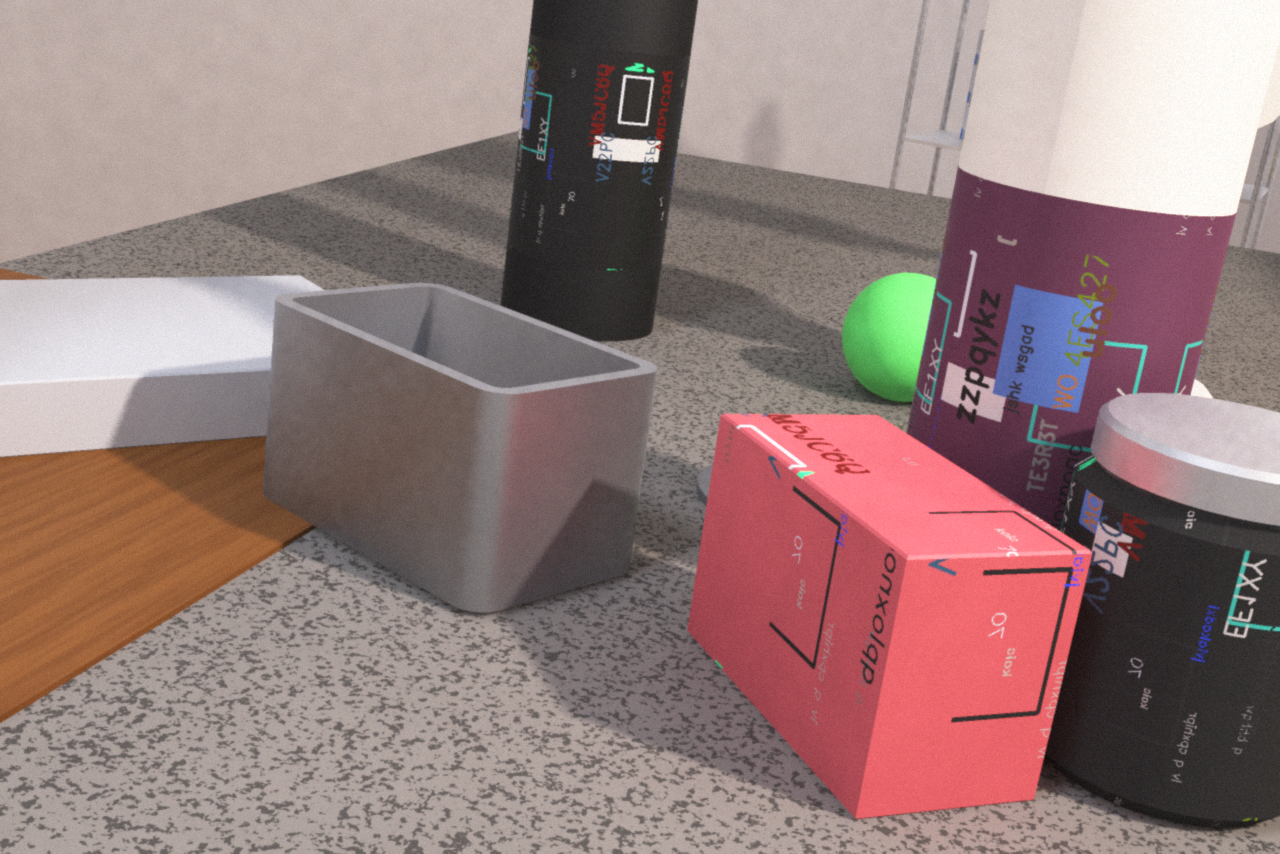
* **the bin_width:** 14cm
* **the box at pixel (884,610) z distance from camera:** 39cm
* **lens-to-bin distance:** 48cm
